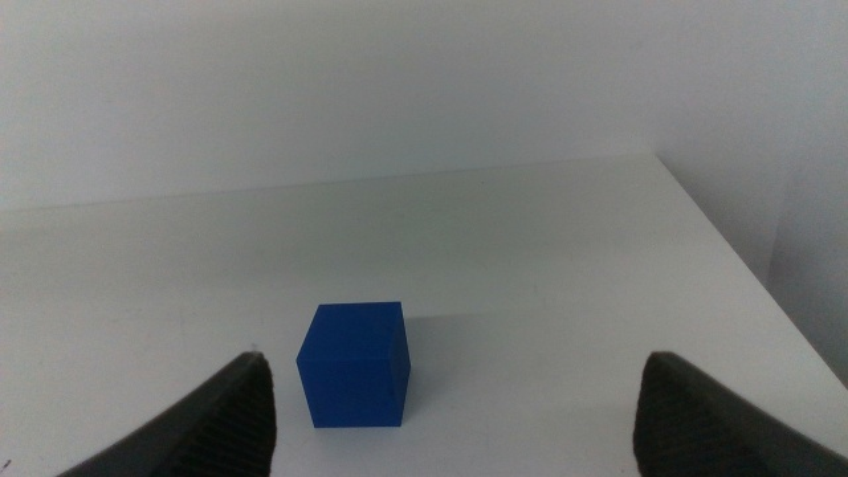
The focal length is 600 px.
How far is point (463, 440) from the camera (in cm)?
32.0
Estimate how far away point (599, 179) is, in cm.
59.1
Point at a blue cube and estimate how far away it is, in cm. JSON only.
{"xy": [354, 351], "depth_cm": 31.1}
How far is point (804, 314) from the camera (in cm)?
62.1
